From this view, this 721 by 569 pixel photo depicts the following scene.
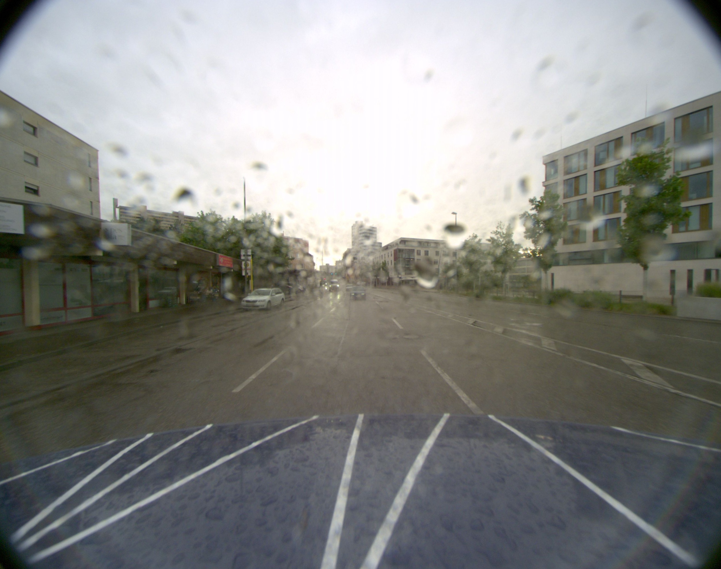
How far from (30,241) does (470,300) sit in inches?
927

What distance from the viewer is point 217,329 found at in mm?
10269

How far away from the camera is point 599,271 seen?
108 ft

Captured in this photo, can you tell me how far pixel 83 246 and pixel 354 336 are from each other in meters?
9.66

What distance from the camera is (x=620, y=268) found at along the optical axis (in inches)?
1232

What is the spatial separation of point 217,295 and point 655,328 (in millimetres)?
28188

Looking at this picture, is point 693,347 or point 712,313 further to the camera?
point 712,313

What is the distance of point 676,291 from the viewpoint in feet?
91.0

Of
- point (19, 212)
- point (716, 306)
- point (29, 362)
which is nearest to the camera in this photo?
point (29, 362)

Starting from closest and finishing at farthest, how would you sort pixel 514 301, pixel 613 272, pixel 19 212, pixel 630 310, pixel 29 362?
1. pixel 29 362
2. pixel 19 212
3. pixel 630 310
4. pixel 514 301
5. pixel 613 272

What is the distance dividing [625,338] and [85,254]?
17622mm

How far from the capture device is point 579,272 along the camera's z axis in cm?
3465

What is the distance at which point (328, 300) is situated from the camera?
26.7 meters

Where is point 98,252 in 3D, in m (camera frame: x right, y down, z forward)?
(-9.64, -1.28, 9.26)

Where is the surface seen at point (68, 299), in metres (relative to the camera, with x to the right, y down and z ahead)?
(-12.00, 0.48, 10.33)

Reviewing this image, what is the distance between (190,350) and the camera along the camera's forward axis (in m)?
7.27

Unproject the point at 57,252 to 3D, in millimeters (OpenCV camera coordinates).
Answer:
(-10715, -1212, 8927)

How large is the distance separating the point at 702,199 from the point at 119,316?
50291mm

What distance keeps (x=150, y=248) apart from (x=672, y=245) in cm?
4756

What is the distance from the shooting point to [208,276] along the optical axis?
77.1ft

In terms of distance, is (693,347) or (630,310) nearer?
(693,347)

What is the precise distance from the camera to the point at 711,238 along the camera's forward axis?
25.6m

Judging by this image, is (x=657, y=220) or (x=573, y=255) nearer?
(x=657, y=220)
